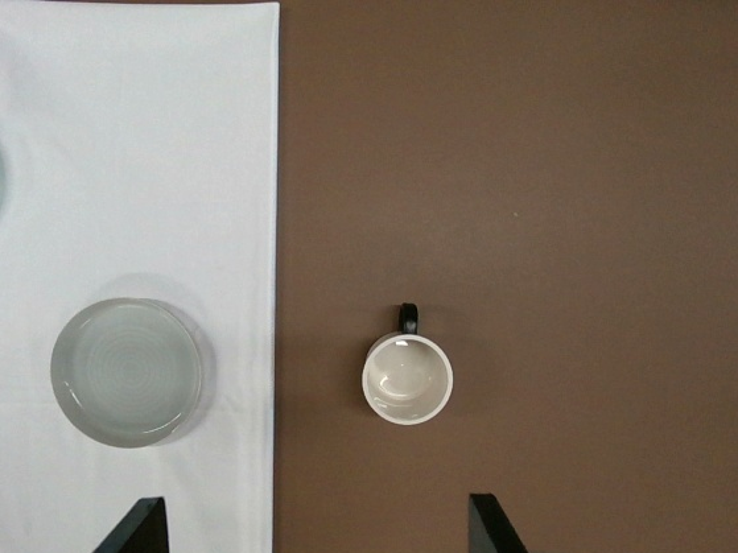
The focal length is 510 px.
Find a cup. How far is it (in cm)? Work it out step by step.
Pixel: (408, 376)
Endpoints: (381, 337), (430, 417)
Size in pixels = √((430 - 381)² + (417 - 337)²) = 94 px
Physical size ≈ 10.7 cm
Depth = focal length · physical size / size in pixels = 510 · 10.7 / 94 = 58.1 cm
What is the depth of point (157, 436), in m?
0.629
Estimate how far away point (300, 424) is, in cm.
62.9
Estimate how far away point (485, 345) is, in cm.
61.4
